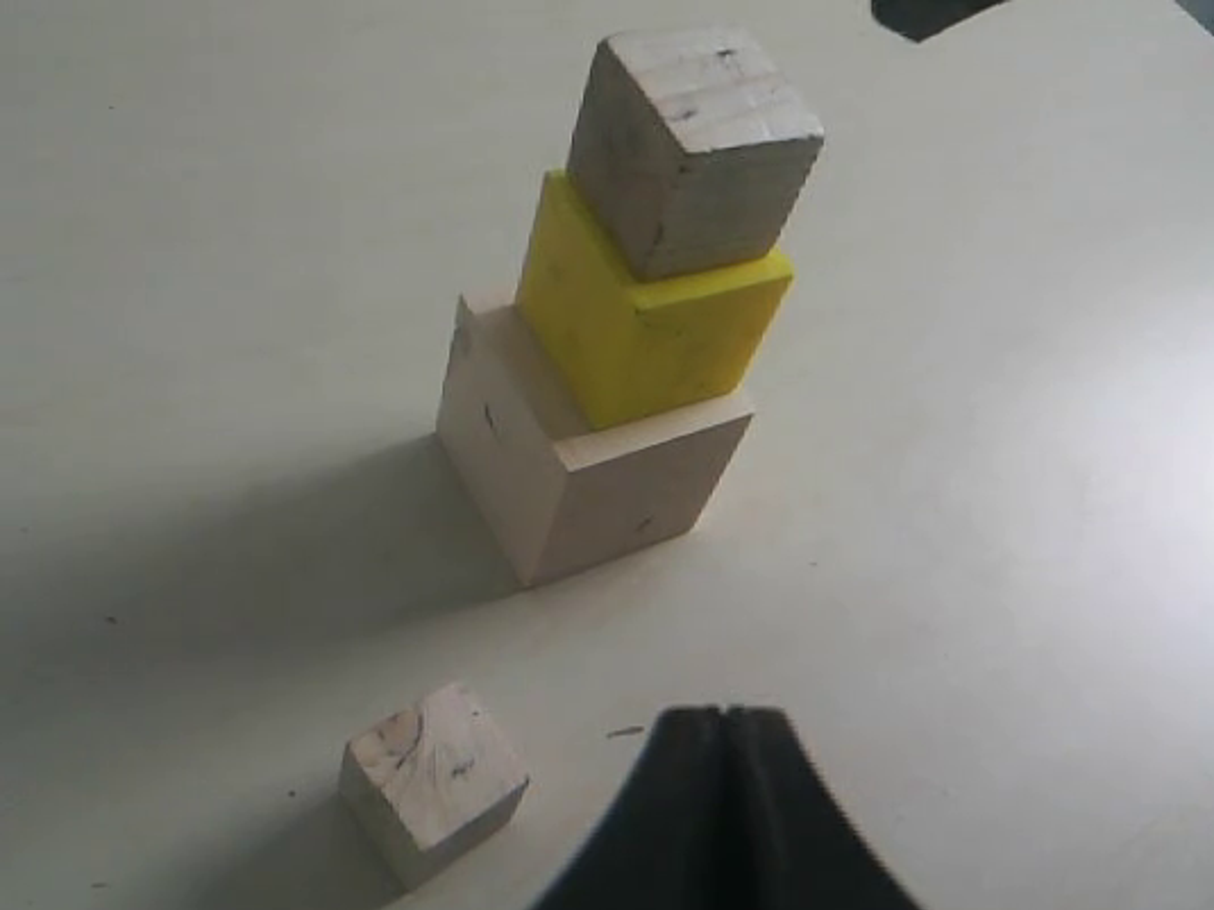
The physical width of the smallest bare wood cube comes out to 50 millimetres.
